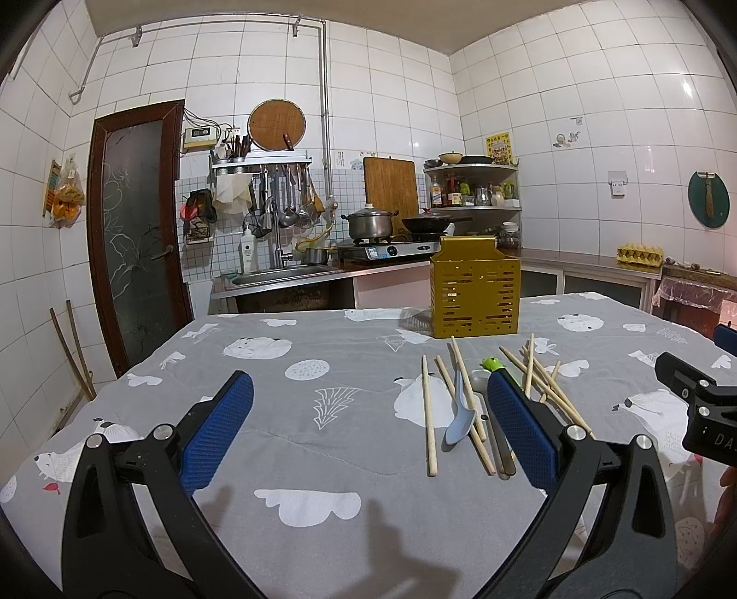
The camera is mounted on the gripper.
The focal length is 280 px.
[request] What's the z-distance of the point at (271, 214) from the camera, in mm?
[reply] From where the picture was taken, the point at (271, 214) is about 1485 mm away.
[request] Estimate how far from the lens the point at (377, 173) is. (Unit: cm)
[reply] From the viewpoint of this photo, the point at (377, 173) is 185.6 cm away.
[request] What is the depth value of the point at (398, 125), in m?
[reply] The point at (398, 125) appears at a camera distance of 1.906 m.
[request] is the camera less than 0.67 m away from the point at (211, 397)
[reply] Yes
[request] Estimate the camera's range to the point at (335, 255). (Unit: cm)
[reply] The camera is separated from the point at (335, 255) by 173.2 cm.
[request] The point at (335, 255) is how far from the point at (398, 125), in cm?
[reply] The direct distance between the point at (398, 125) and the point at (335, 255) works out to 114.9 cm.
